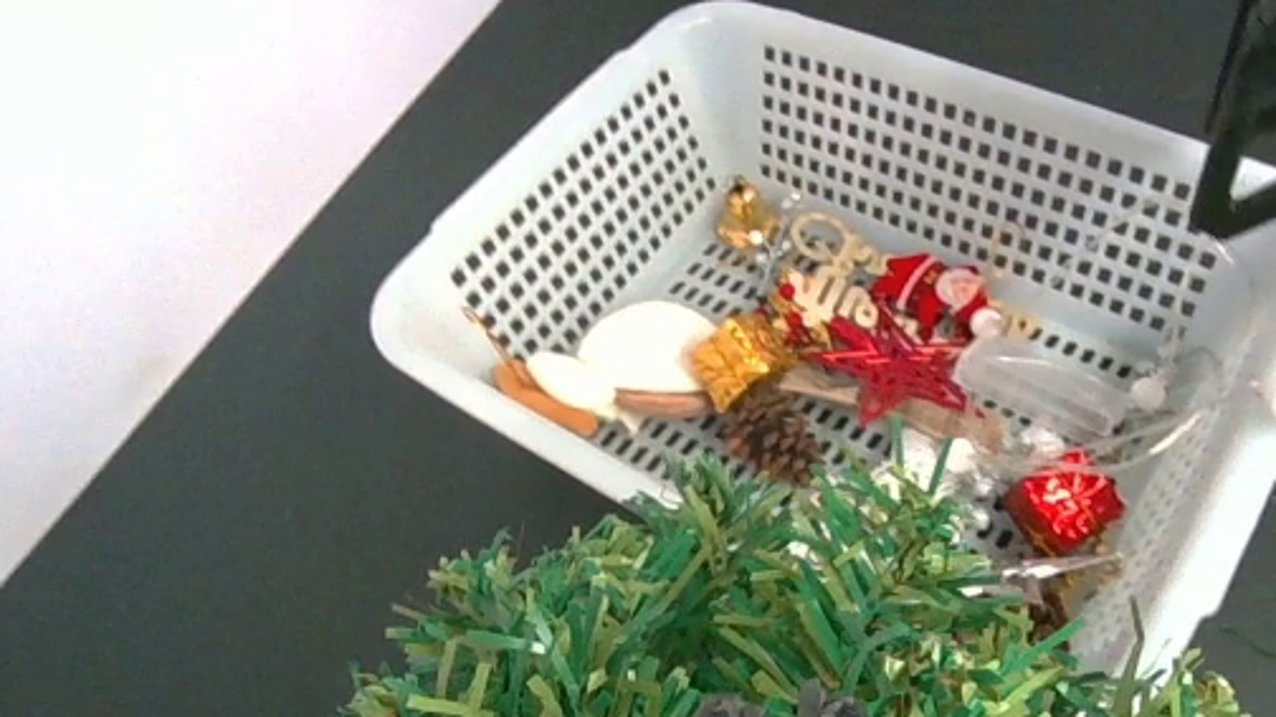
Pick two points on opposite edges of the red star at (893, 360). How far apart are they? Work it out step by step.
Actual size ≈ 6.6 cm
Edge pixels: (830, 369), (961, 352)
Size in the image = √((961 - 830)² + (369 - 352)²) = 132 px
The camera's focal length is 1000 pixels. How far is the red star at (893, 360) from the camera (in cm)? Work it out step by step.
Distance = focal length × actual size / size in the image = 1000 × 6.6 / 132 = 50.0 cm
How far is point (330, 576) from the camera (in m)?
0.469
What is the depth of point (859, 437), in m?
0.481
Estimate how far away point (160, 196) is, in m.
0.507
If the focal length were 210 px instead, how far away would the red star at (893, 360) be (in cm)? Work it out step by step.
Distance = focal length × actual size / size in the image = 210 × 6.6 / 132 = 10.5 cm
